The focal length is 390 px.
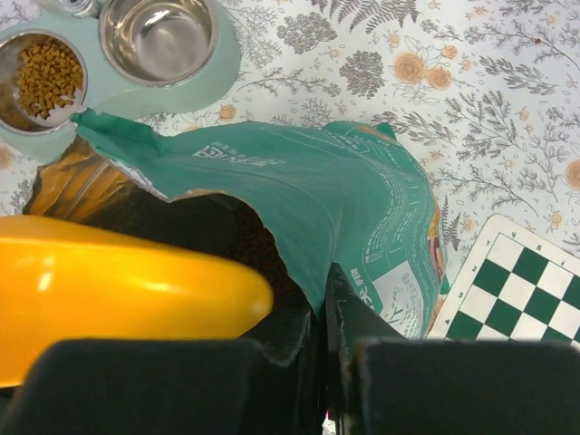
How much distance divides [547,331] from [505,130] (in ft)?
0.864

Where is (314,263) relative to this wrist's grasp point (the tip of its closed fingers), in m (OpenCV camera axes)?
(-0.006, -0.006, -0.031)

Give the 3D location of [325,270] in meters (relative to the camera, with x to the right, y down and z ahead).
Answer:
(0.011, 0.016, 0.121)

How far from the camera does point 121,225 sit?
172mm

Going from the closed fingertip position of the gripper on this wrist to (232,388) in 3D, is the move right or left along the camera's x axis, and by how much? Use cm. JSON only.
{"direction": "left", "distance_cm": 1.8}

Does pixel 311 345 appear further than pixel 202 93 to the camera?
No

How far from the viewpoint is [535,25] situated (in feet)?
1.603

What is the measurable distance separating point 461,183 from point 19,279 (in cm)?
46.6

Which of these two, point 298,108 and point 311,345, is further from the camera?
point 298,108

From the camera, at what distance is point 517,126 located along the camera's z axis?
1.582 feet

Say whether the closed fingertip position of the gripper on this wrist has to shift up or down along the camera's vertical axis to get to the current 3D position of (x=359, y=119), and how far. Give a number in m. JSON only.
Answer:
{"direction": "up", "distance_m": 0.145}

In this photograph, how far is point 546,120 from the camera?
0.480 m

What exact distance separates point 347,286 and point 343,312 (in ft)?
0.069

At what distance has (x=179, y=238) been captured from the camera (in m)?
0.174

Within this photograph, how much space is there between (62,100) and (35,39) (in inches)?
2.71

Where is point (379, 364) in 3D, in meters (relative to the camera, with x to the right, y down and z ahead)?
(0.007, 0.012, 0.031)

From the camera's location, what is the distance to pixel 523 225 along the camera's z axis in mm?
474

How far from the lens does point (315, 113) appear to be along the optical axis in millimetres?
497

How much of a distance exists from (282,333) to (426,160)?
1.483ft

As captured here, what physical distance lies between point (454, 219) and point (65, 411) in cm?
50.2

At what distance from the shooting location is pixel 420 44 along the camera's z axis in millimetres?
495

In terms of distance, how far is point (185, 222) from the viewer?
0.570ft

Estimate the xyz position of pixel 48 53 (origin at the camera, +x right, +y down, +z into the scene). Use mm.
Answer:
(-279, -191, 482)

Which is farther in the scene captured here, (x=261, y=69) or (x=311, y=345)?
(x=261, y=69)

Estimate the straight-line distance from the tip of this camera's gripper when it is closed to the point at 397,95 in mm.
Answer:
407
